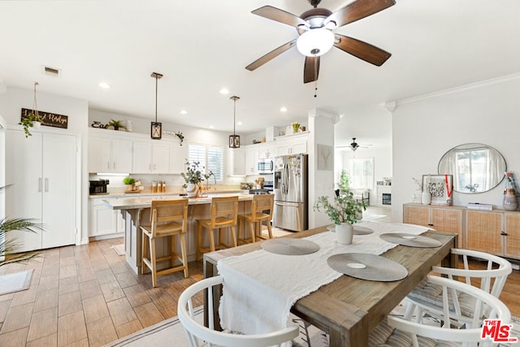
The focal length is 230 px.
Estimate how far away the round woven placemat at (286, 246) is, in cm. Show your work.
Opposite edges: (261, 246), (319, 246)
True size: about 39.8 cm
Apparent size = 319 - 261 = 58 px
Distance from the camera = focal length * true size / apparent size = 230 * 39.8 / 58 = 157.8 cm
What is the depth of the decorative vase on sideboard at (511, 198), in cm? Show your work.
Opposite edges: (511, 188), (511, 211)
True size: about 30.5 cm
Apparent size = 211 - 188 = 23 px
Distance from the camera = focal length * true size / apparent size = 230 * 30.5 / 23 = 305.0 cm
